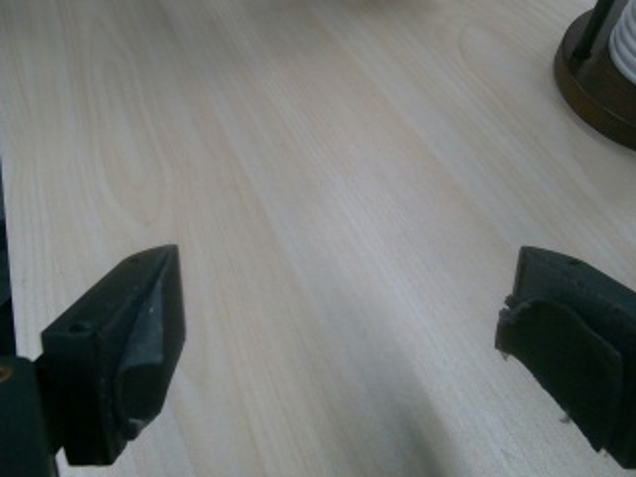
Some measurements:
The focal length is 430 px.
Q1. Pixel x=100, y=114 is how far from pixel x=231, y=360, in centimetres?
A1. 15.7

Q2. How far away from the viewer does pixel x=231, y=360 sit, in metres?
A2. 0.154

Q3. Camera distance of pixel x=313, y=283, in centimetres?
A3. 16.8

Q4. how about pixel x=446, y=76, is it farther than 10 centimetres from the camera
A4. Yes

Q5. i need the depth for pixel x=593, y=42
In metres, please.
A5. 0.203

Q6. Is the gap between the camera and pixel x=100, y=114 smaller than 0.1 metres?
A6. No

